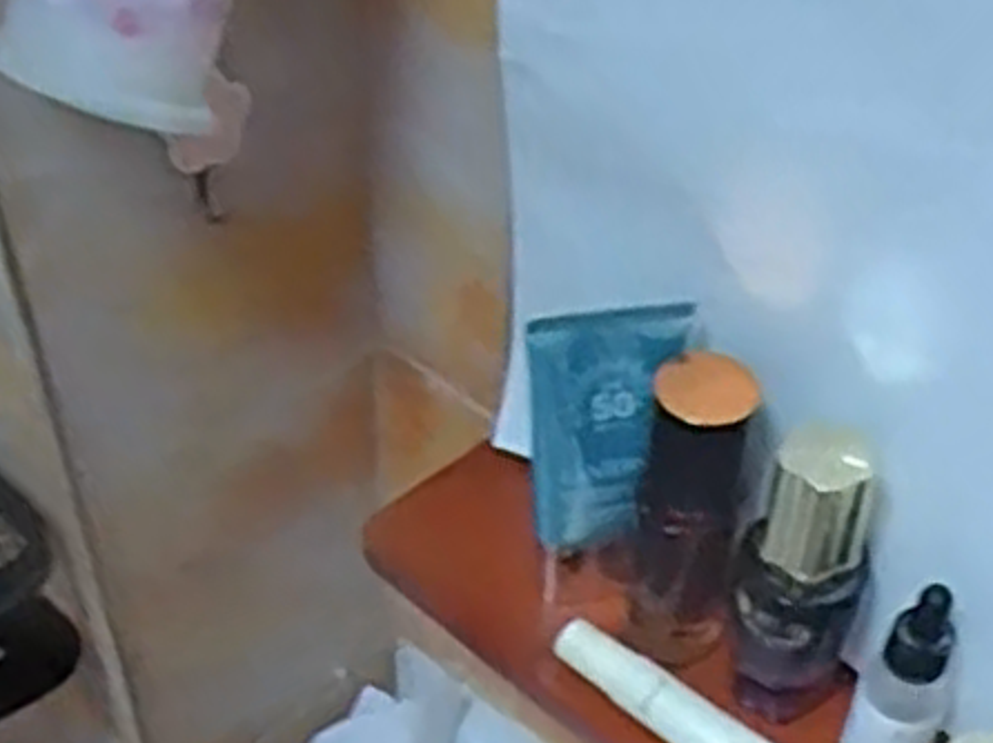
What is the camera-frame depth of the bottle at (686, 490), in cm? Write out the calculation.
Opposite edges: (716, 352), (659, 663)
Real size parallel to the image plane ≈ 10.6 cm
Size in pixels = sqrt((716 - 659)^2 + (663 - 352)^2) = 316 px
Focal length ≈ 1500 px
Distance from the camera = focal length * real size / size in pixels = 1500 * 10.6 / 316 = 50.3 cm
